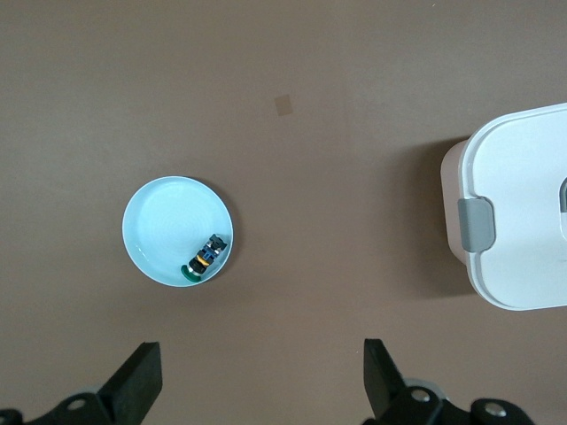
remaining fingertip advance to the switch, in centimeters? -> 37.8 centimeters
In this wrist-cam shot, is the switch on the left or the right side of the fingers? -> left
